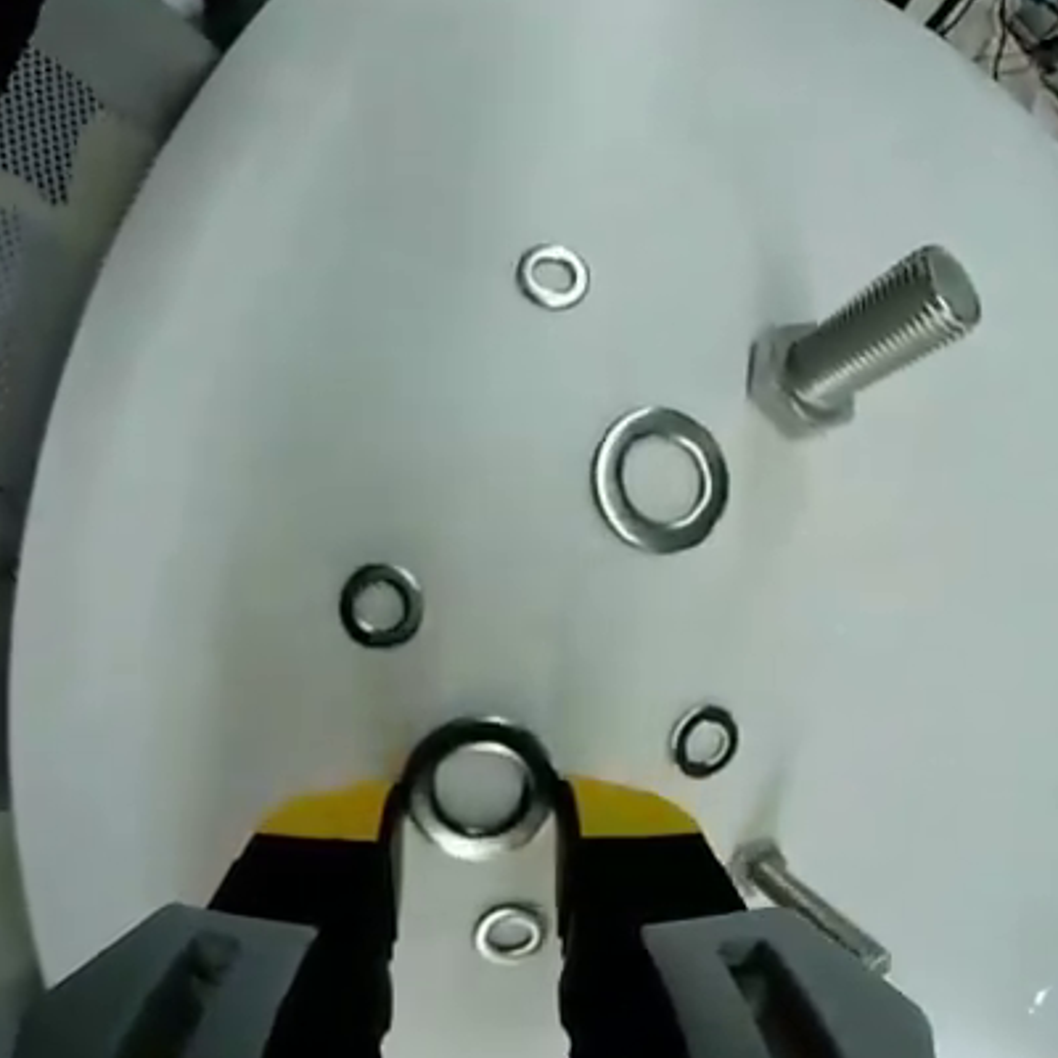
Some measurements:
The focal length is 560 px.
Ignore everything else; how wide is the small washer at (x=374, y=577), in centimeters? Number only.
1.9
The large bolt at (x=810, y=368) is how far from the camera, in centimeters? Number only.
11.1
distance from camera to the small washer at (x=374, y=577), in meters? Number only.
0.128
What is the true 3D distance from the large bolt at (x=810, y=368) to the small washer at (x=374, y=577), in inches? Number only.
4.6
